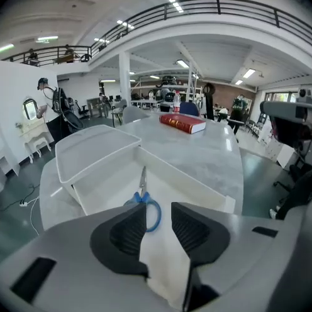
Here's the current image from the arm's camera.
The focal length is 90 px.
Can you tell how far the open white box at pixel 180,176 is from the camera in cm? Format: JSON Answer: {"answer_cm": 19.7}
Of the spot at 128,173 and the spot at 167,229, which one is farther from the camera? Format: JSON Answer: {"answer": "spot at 128,173"}
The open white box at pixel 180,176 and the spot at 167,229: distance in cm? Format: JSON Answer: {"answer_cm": 10.6}
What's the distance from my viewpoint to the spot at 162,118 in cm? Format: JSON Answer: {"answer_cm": 64.2}
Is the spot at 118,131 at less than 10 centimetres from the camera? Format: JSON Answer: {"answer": false}
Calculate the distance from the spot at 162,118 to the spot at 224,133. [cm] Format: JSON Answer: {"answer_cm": 43.6}
